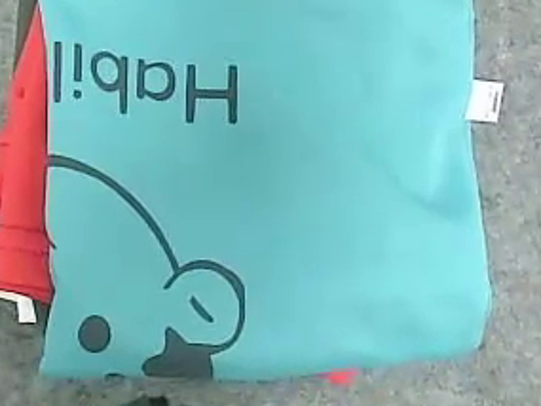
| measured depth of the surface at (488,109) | 30 cm |
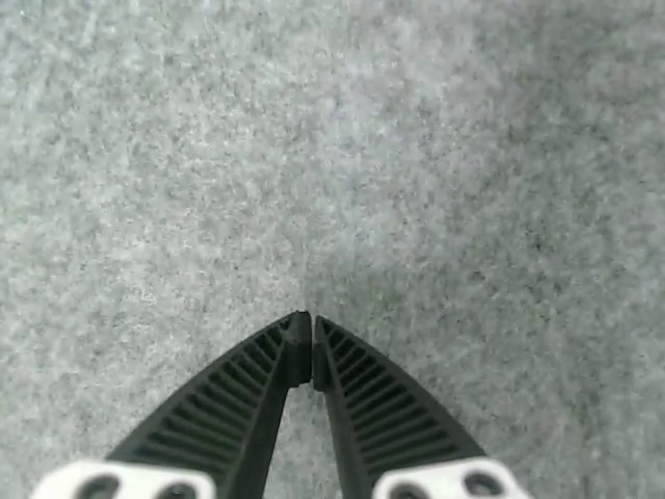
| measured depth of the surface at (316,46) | 14 cm |
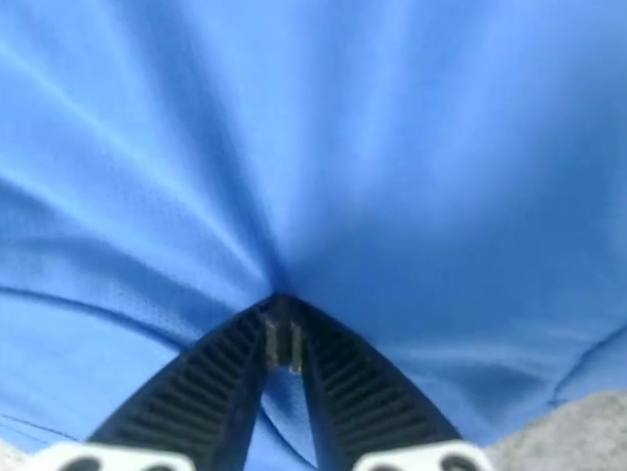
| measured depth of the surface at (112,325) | 13 cm |
